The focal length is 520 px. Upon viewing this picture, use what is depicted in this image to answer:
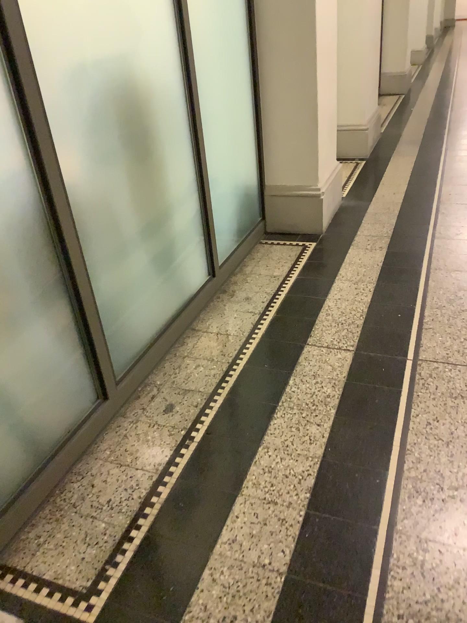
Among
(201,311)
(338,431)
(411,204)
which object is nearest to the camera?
(338,431)

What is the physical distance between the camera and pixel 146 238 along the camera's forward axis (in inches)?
79.6

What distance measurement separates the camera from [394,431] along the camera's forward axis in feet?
5.54

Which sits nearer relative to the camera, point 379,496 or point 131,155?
point 379,496

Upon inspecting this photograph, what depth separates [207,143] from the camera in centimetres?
240

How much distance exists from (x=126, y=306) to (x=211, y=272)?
0.82 meters

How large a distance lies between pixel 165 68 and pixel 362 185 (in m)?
2.30

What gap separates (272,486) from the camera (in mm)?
1542

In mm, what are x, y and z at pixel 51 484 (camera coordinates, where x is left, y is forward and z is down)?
(555, 1584, 549)

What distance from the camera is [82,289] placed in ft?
5.42

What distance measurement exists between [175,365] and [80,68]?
45.0 inches

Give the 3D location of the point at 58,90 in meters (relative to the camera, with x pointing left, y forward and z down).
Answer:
(0.50, 1.48, -0.61)

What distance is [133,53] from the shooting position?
1818 mm

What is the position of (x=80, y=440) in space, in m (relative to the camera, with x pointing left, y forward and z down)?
(0.50, 1.71, 0.45)

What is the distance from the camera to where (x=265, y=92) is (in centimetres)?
296

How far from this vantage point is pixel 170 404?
1.93 metres

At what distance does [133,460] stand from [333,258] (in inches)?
66.5

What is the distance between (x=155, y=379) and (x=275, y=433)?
1.88ft

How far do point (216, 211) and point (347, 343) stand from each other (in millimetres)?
975

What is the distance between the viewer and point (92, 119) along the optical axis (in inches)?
65.0

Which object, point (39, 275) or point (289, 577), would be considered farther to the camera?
point (39, 275)

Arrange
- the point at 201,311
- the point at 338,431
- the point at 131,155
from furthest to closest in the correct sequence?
1. the point at 201,311
2. the point at 131,155
3. the point at 338,431
